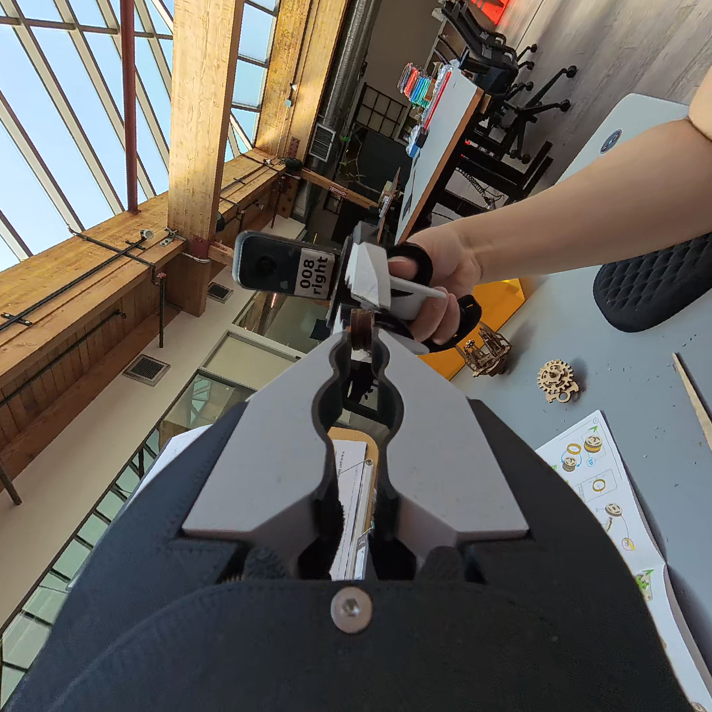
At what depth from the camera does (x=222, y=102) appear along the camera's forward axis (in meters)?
3.932

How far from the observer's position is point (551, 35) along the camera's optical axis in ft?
11.578

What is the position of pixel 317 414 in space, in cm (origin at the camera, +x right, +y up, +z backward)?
(-1.0, -1.6, -9.2)

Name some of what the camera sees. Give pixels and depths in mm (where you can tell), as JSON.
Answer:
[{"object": "wooden gear assembly", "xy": [558, 381], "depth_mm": 422}, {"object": "small wooden model", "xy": [486, 354]}, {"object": "stick", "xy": [699, 408], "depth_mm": 281}, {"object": "wheel", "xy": [361, 329], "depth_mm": 145}]

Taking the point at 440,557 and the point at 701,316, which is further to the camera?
the point at 701,316

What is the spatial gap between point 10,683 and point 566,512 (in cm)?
494.6

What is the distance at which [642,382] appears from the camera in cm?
34.1

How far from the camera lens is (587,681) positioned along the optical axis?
0.136ft

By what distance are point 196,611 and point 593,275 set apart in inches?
21.94

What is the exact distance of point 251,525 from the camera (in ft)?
0.212

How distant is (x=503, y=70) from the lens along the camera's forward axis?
2523 mm

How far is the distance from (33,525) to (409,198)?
432.1cm

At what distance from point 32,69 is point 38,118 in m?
0.491

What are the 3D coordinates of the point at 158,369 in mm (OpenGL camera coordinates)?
(-2741, -205, -4905)

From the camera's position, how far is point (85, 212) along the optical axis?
457.4cm

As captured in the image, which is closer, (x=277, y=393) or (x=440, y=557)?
(x=440, y=557)

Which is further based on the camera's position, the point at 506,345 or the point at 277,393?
the point at 506,345

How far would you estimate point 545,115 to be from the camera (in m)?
2.854
